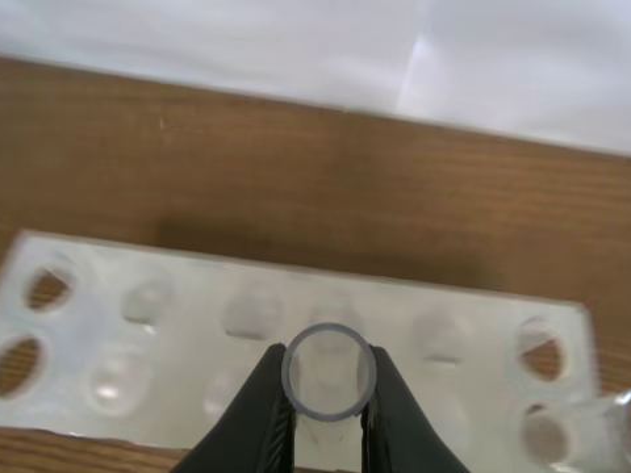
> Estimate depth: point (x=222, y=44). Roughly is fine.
27cm
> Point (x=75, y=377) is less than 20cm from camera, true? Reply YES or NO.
YES
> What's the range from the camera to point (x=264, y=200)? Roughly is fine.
26cm
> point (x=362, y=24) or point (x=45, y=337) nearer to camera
point (x=45, y=337)
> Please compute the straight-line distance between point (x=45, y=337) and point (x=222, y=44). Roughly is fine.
21cm
